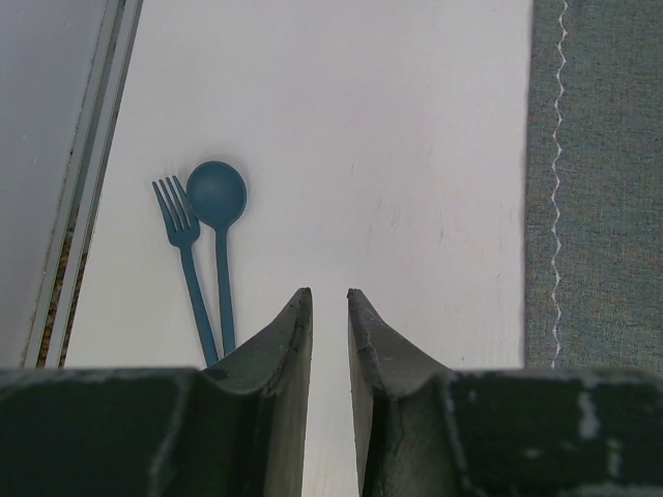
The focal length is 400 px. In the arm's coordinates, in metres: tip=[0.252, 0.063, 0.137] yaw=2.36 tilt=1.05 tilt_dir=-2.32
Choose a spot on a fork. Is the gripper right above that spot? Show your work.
Fork: at (182, 227)
Where the gripper would land: (342, 309)
Gap right in the image ≈ -0.112 m
Gap up in the image ≈ 0.058 m
Image right, in the arm's axes = (cos(yaw), sin(yaw)) = (cos(2.36), sin(2.36)) = (-0.710, 0.704)
Image up, in the arm's axes = (-sin(yaw), cos(yaw)) = (-0.704, -0.710)
Move = gap right × image right + gap up × image up = -0.112 × (-0.710, 0.704) + 0.058 × (-0.704, -0.710) = (0.039, -0.120) m
Goal = tip + move = (0.252, 0.063) + (0.039, -0.120) = (0.291, -0.057) m
Distance to move = √(0.039² + (-0.120)²) = 0.126 m
Lined up (within 0.02 m)? 0.126 ≥ 0.02, so no
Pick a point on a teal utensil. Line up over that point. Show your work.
Teal utensil: at (214, 186)
Where the gripper would land: (342, 309)
Gap right in the image ≈ -0.085 m
Gap up in the image ≈ 0.082 m
Image right, in the arm's axes = (cos(yaw), sin(yaw)) = (cos(2.36), sin(2.36)) = (-0.710, 0.704)
Image up, in the arm's axes = (-sin(yaw), cos(yaw)) = (-0.704, -0.710)
Move = gap right × image right + gap up × image up = -0.085 × (-0.710, 0.704) + 0.082 × (-0.704, -0.710) = (0.003, -0.118) m
Goal = tip + move = (0.252, 0.063) + (0.003, -0.118) = (0.255, -0.055) m
Distance to move = √(0.003² + (-0.118)²) = 0.118 m
Lined up before the move (within 0.02 m)? 0.118 ≥ 0.02, so no
